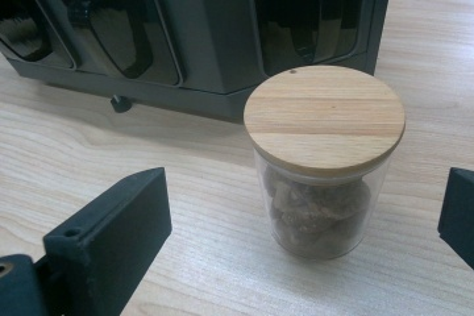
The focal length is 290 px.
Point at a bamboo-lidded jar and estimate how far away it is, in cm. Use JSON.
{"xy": [324, 115], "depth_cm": 11.0}
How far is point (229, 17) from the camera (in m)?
0.16
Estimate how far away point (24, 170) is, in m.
0.22
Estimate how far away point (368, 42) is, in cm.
21.6
